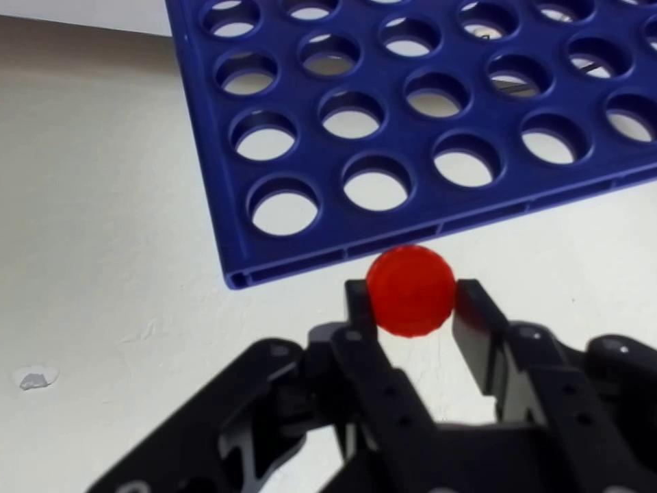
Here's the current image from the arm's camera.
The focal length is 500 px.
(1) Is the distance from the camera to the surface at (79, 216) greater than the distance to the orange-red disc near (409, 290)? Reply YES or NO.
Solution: YES
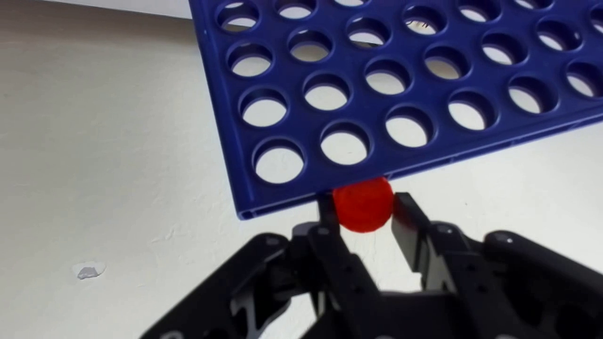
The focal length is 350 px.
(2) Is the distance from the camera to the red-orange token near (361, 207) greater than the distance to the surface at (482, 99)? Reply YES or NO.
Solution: NO
